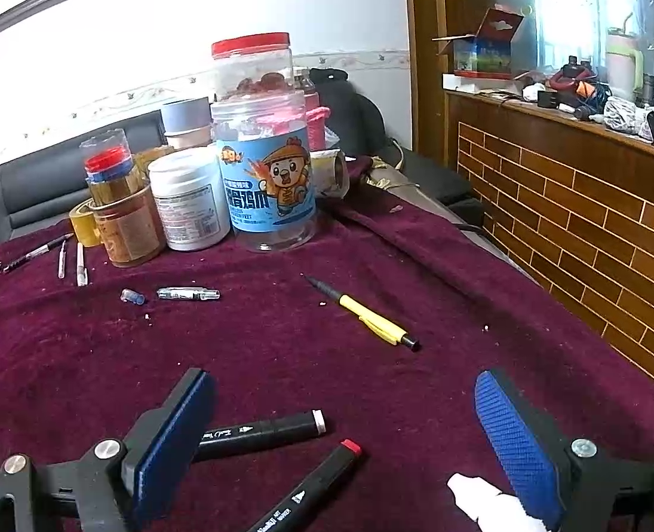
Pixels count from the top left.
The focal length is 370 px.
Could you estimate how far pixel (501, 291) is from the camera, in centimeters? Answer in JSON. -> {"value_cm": 26.6}
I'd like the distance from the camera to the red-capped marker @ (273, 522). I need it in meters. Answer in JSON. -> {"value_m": 0.142}
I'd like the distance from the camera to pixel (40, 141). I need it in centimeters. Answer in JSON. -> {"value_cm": 124.6}
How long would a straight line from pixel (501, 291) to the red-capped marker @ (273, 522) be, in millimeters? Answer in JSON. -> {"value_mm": 229}
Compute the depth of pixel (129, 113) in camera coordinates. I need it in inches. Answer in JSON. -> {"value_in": 53.0}
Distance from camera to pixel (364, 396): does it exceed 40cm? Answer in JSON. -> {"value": false}
